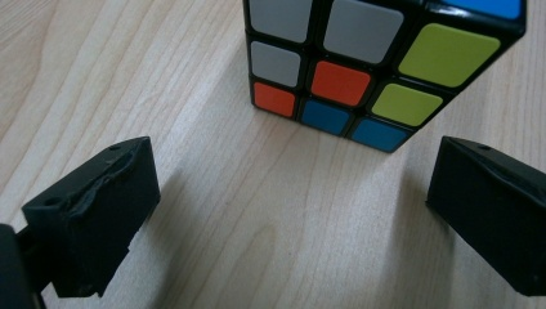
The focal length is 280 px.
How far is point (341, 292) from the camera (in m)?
0.083
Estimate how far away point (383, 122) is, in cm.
8.1
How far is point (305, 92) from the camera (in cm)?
8.0
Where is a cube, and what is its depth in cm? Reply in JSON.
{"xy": [359, 63], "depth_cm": 6.4}
